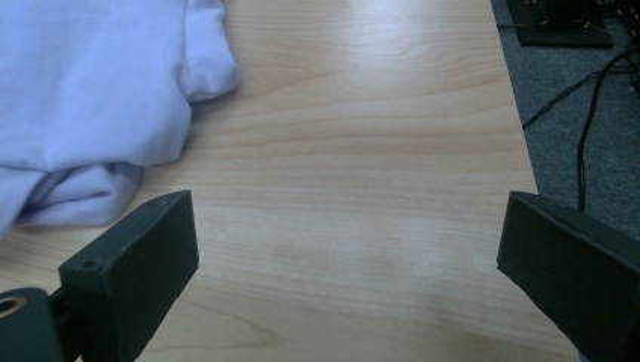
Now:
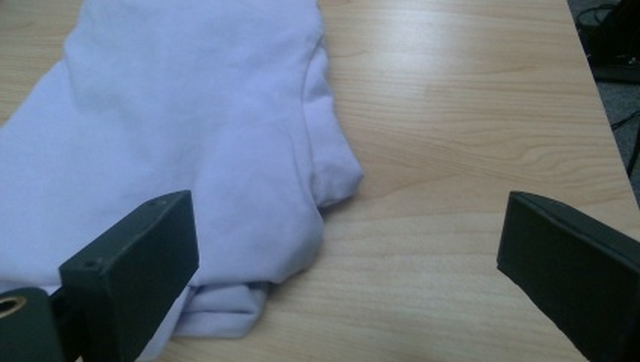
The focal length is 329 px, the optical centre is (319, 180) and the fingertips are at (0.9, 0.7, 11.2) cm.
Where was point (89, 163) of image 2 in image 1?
out of view
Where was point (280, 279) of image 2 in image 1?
[139, 161]
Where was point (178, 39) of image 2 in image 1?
out of view
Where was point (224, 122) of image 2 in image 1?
[99, 27]
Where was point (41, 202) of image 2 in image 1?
out of view
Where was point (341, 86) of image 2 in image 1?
[241, 4]
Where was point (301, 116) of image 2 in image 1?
[180, 20]
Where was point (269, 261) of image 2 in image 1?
[128, 142]
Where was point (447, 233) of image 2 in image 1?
[327, 120]
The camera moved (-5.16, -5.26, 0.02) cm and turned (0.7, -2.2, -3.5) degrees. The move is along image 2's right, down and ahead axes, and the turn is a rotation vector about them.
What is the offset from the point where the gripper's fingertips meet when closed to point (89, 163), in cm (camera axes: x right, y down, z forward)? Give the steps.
Same point in image 1: out of view, so can't triangulate
Depth ~ 16.1 cm
Right of the camera = (x - centre x) * depth / focal length = (89 - 319) * 16.1 / 329 = -11.3 cm
Down from the camera = (y - centre y) * depth / focal length = (163 - 180) * 16.1 / 329 = -0.8 cm
From the fingertips = (right, down, depth) - fingertips = (-11.3, -0.8, 16.1) - (0.9, 0.7, 11.2) = (-12.2, -1.5, 4.9) cm
Between the fingers? no
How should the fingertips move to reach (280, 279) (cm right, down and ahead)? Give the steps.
Same point in image 1: (139, 161)
Lens distortion: small
Without the rotation = (139, 161) rotated by (-0.7, 2.2, 3.5) degrees = (157, 155)
Disparity in y = 155 - 279 = -124 px
Pixels from centre = 155 - 180 = -25 px
Depth = (focal length * move down - pixels from centre * move ahead) / disparity = (329 * (-5.26) - (-25) * 0.02) / (-124) = (-1730.54 - (-0.5)) / (-124) = -1730.04 / (-124) = 14.0 cm
Right of the camera = (x - centre x) * depth / focal length = (280 - 319) * 14.0 / 329 = -1.7 cm
Down from the camera = (y - centre y) * depth / focal length = (279 - 180) * 14.0 / 329 = 4.2 cm
From the fingertips = (right, down, depth) - fingertips = (-1.7, 4.2, 14.0) - (0.9, 0.7, 11.2) = (-2.6, 3.5, 2.8) cm
Between the fingers? no
